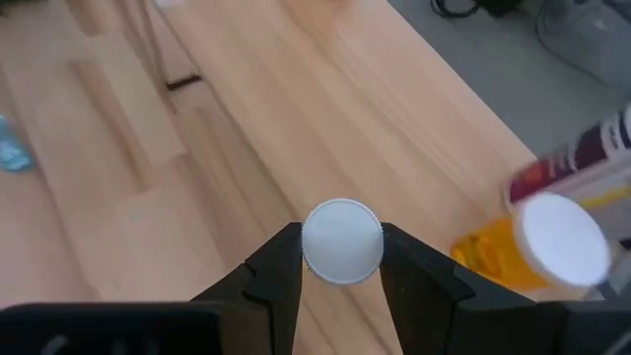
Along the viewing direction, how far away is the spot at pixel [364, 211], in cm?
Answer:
approx. 10.2 cm
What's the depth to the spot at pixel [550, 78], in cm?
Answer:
approx. 199.4 cm
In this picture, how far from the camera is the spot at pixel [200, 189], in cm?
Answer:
approx. 34.6 cm
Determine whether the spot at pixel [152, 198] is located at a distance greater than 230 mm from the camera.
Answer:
yes
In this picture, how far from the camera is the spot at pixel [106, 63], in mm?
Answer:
approx. 391 mm
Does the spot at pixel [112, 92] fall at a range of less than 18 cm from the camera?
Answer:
no
